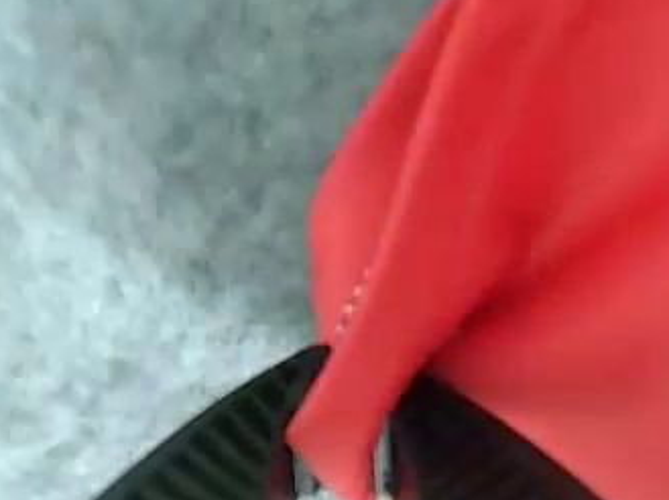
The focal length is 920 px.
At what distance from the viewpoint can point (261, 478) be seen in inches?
4.14

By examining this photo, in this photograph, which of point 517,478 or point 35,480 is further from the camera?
point 35,480

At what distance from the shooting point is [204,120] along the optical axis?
115 millimetres

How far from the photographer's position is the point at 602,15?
0.10 m

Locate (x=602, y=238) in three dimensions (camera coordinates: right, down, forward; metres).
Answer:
(0.034, -0.001, 0.113)

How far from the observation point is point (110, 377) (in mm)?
132

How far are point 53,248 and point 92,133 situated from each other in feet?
0.06

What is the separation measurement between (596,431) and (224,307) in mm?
53

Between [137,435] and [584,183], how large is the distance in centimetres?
7.3

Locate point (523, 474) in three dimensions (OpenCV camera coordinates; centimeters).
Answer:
(2.1, 2.5, 10.3)

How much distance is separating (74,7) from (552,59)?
0.06 metres

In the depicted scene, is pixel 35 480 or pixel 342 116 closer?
pixel 342 116

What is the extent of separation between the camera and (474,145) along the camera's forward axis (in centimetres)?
10.6

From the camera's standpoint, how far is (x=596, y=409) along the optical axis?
12.1 centimetres

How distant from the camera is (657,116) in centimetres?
10.6

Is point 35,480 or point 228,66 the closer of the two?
point 228,66

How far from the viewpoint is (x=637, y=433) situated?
12.3 cm

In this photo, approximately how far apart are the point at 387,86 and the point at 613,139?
0.03m

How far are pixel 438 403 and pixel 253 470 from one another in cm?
2.6

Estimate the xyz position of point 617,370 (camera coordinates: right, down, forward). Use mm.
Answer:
(37, 16, 119)

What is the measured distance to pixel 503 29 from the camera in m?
0.10
